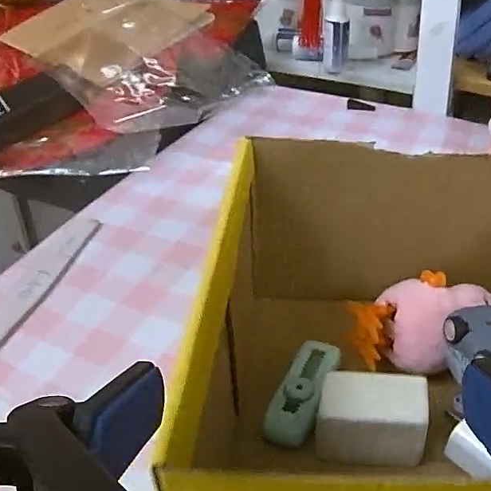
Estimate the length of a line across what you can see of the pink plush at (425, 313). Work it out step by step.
Real size ≈ 5.0 cm
Endpoints: (391, 362), (445, 286)
Size in pixels = √((445 − 391)² + (362 − 286)²) = 93 px
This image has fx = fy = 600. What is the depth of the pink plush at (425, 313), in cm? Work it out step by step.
Distance from the camera = focal length × real size / size in pixels = 600 × 5.0 / 93 = 32.3 cm
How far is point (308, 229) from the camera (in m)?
0.355
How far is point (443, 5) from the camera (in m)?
0.596
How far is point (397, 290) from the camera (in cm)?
32.8
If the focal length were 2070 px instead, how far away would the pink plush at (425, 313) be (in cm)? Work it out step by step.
Distance from the camera = focal length × real size / size in pixels = 2070 × 5.0 / 93 = 111.3 cm
